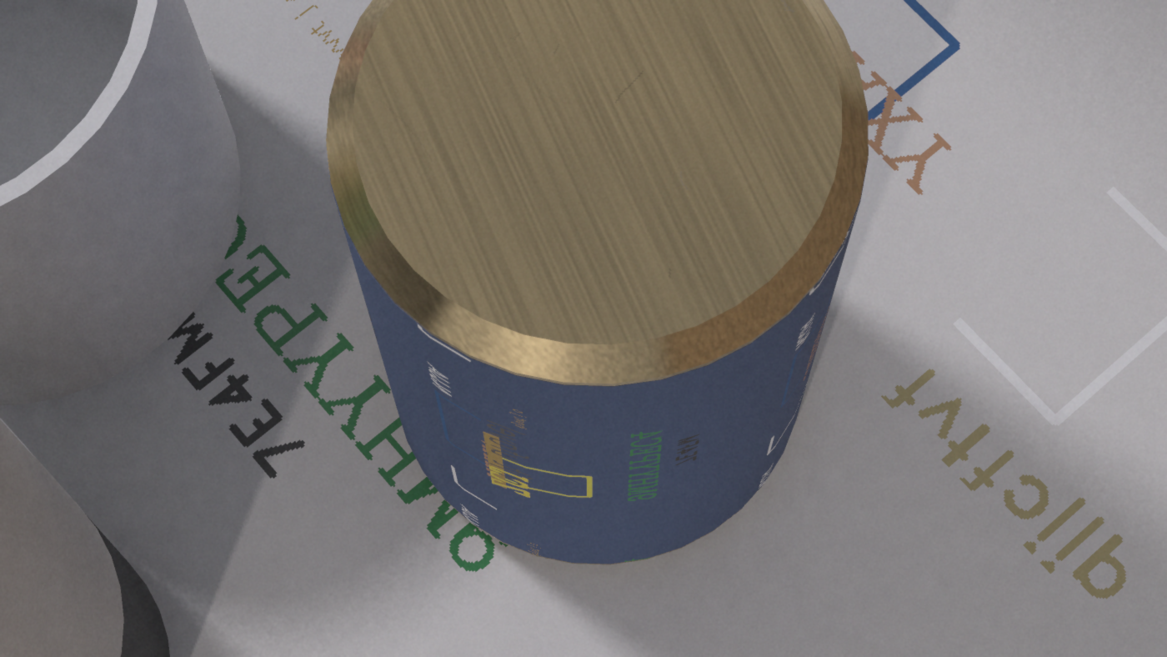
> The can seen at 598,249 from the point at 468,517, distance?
10.6 cm
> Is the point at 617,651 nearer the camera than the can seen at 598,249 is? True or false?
False
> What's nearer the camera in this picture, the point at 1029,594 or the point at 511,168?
The point at 511,168
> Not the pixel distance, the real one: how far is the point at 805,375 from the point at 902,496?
5.4 cm
